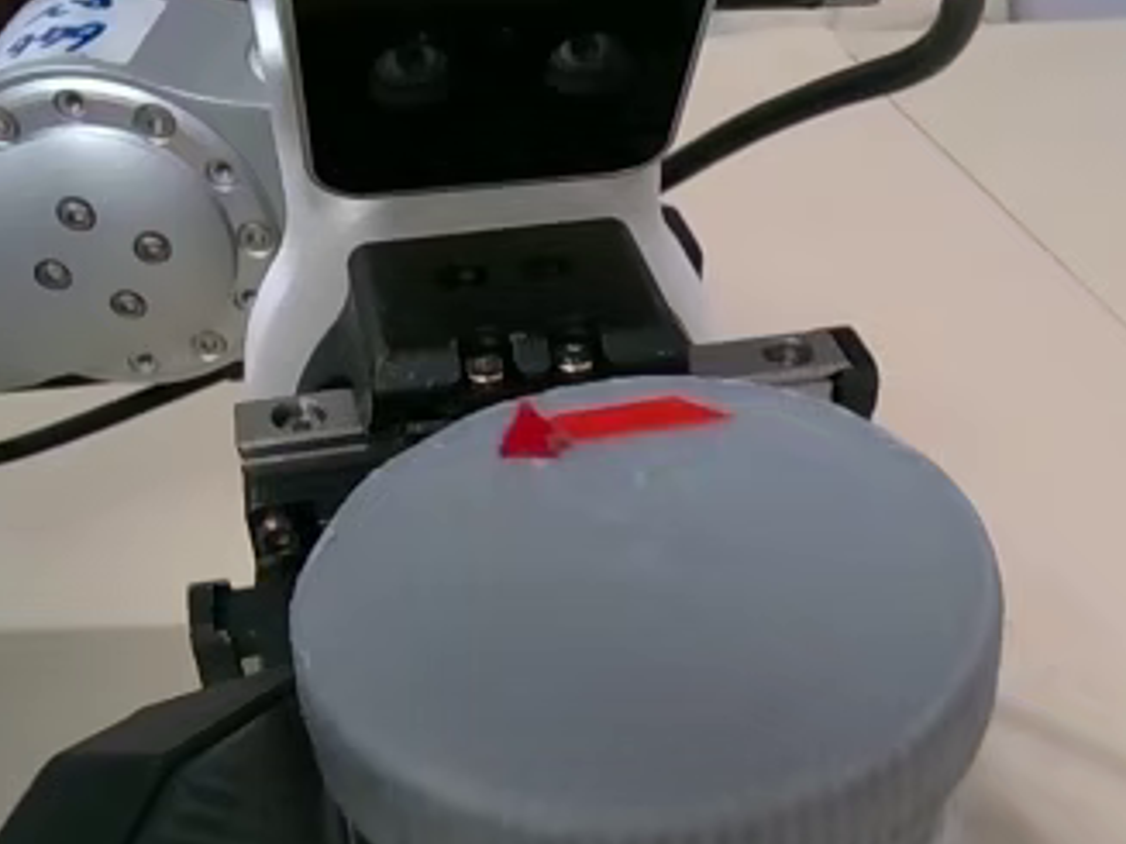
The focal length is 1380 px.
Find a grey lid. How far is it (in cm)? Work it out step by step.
Location: (659, 676)
Edge pixels: (301, 687), (1000, 614)
Apparent span = √((1000 - 301)² + (687 - 614)²) = 703 px
Physical span ≈ 4.5 cm
Depth = focal length · physical span / apparent span = 1380 · 4.5 / 703 = 8.8 cm
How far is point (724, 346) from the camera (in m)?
0.164
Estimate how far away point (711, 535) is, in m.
0.095
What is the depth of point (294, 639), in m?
0.089
